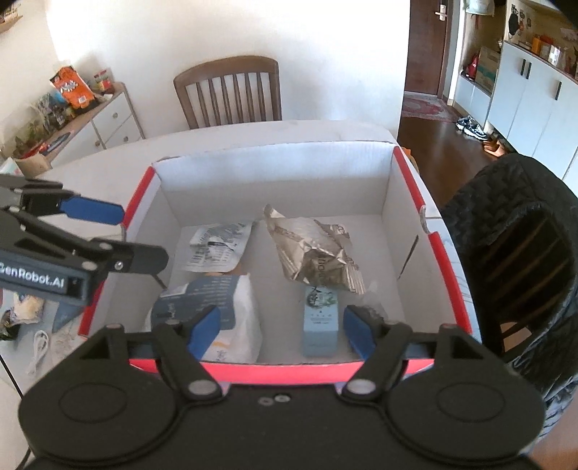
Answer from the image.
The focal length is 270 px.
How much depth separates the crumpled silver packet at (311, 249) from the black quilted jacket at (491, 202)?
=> 10 inches
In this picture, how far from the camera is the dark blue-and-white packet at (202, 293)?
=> 8 inches
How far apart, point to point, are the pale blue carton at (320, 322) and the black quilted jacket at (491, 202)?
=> 20 inches
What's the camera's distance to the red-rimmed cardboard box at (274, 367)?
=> 5 inches
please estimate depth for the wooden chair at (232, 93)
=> 40 inches
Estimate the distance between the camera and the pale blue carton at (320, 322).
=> 9 inches
